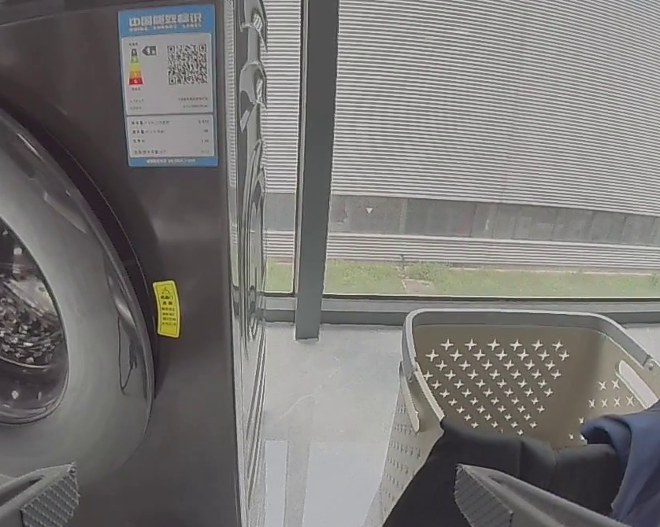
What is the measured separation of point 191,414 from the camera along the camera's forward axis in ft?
1.237

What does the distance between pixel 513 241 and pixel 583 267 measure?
1.030 ft

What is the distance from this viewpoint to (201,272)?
1.023 ft

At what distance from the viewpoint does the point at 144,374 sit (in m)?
0.305

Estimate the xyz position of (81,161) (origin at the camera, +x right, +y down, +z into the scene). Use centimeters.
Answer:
(-18.2, -7.8, 26.4)

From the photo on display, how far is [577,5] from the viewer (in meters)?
0.952

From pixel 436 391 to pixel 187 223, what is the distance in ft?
1.757

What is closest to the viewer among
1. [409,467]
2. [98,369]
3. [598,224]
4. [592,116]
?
[98,369]

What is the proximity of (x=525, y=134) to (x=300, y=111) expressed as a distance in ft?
2.134

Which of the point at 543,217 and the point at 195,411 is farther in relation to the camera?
the point at 543,217

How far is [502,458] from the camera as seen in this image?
0.383 metres

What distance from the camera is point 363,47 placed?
961mm

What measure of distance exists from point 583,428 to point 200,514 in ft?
1.642

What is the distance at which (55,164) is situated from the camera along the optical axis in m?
0.229

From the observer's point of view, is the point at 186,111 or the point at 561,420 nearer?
the point at 186,111

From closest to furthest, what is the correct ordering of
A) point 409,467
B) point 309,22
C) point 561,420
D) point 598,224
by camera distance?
point 409,467 < point 561,420 < point 309,22 < point 598,224

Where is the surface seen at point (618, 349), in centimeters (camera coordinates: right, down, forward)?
(46.6, 13.4, 59.4)

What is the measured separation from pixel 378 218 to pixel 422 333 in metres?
0.593

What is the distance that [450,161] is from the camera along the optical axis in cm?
111.2

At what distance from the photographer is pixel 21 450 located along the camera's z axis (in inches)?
14.74

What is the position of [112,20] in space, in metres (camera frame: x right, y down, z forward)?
(-0.139, -0.165, 0.223)

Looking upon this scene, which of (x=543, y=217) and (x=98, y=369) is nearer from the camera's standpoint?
(x=98, y=369)

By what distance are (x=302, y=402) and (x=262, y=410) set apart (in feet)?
0.306
